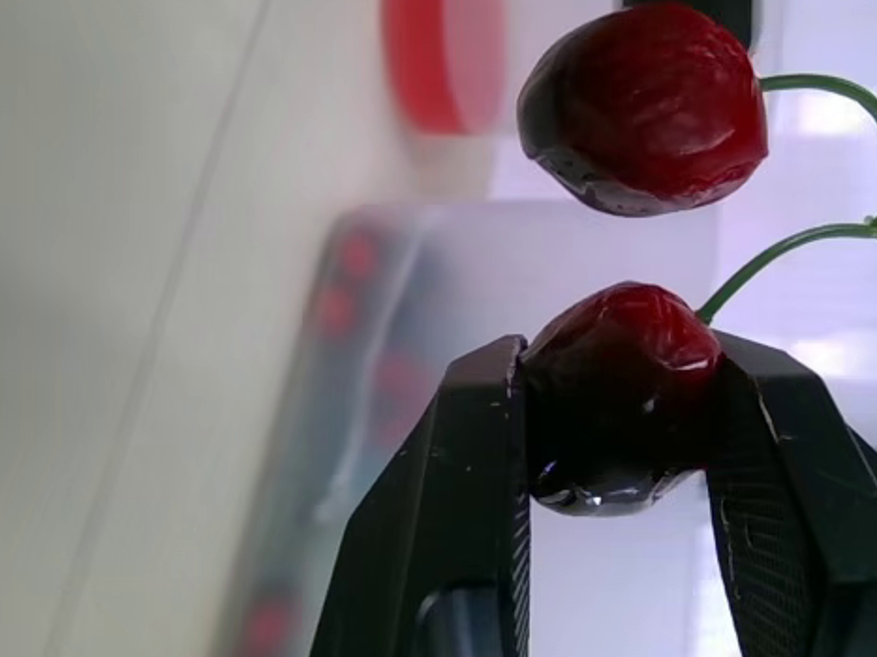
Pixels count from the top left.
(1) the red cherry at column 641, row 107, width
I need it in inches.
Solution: 1.2 in.
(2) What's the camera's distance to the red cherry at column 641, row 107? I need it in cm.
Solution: 8.4 cm.
